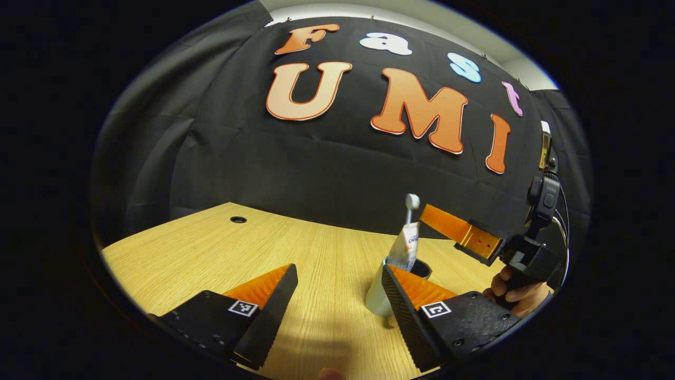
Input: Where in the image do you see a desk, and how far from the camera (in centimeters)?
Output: (211, 248), 28.4 centimetres
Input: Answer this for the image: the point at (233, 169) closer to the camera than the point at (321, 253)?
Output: No
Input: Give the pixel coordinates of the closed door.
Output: Not in the image
